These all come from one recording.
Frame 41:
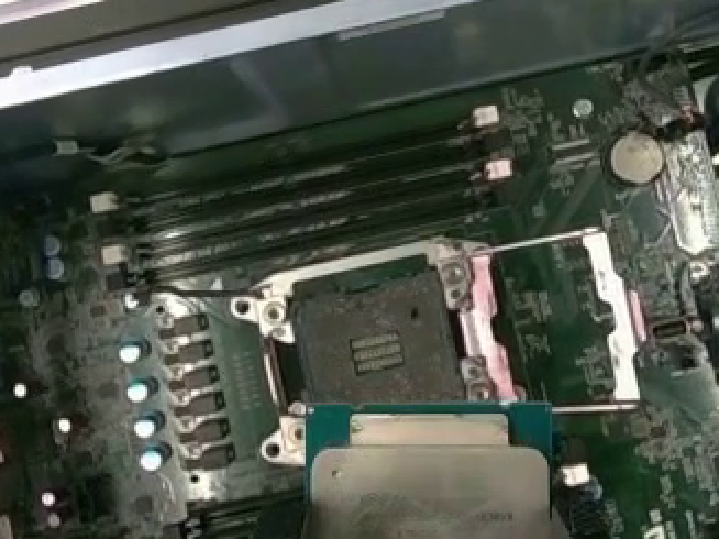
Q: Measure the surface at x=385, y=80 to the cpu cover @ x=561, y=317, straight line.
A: 0.115 m
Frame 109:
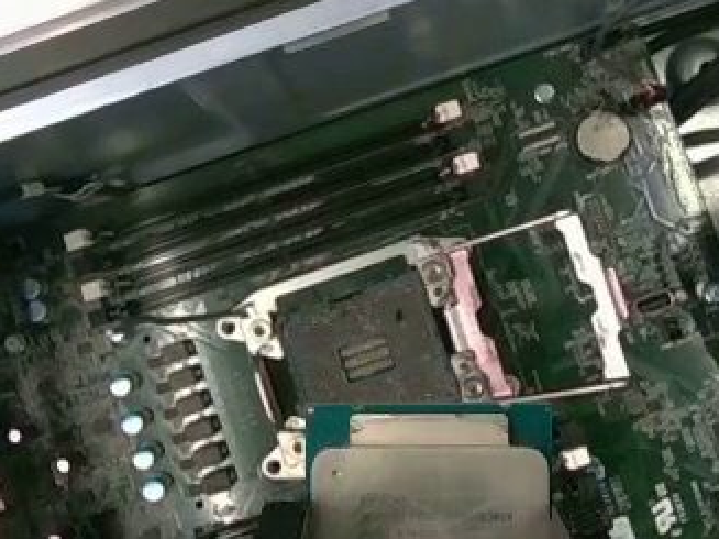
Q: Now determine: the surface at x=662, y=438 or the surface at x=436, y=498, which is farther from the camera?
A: The surface at x=662, y=438
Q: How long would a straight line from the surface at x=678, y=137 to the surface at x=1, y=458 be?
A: 0.283 m
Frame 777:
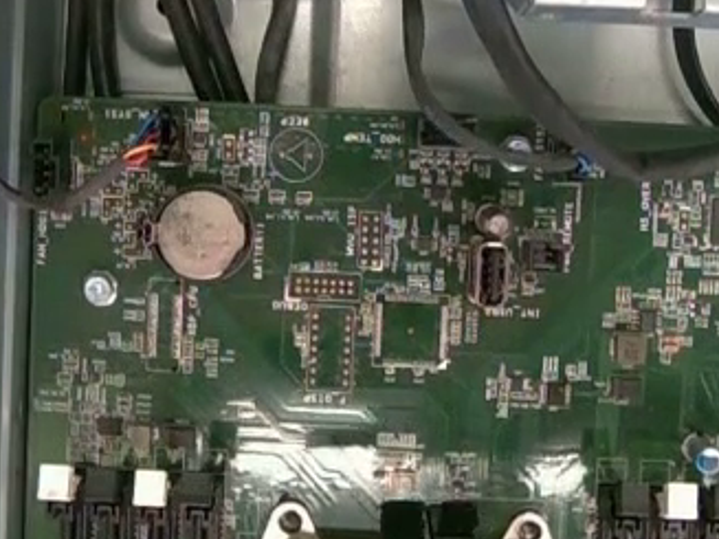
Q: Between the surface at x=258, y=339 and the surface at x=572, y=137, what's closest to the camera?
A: The surface at x=572, y=137
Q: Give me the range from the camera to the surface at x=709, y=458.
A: 0.199 m
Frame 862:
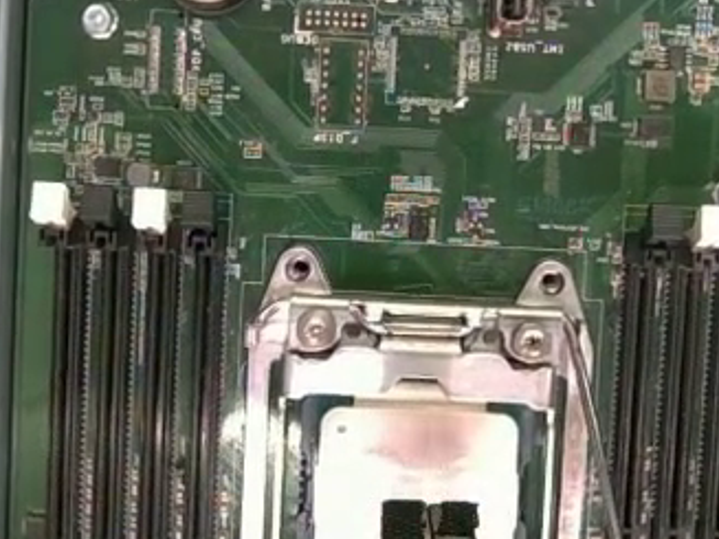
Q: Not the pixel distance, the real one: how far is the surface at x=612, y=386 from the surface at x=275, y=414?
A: 0.074 m
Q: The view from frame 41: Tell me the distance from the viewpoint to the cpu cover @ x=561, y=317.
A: 0.336 m
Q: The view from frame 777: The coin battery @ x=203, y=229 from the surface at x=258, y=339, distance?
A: 0.029 m
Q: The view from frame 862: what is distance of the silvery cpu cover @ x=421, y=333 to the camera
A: 0.189 m
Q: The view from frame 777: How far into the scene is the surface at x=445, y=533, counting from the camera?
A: 0.147 m
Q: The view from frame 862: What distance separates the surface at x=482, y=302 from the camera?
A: 0.191 m
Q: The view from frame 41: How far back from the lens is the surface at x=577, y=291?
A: 0.335 m
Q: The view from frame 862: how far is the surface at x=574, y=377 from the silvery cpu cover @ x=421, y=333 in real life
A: 0.036 m
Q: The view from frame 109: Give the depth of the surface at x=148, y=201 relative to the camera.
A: 0.342 m
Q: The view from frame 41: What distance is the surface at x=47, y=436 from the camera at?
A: 0.343 m
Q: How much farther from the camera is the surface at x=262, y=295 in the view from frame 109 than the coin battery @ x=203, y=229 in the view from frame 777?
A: 0.144 m
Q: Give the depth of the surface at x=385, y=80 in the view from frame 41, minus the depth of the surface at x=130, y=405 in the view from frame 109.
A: -0.048 m
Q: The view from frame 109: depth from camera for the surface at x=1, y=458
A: 0.329 m
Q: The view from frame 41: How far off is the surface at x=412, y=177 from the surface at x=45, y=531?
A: 0.193 m
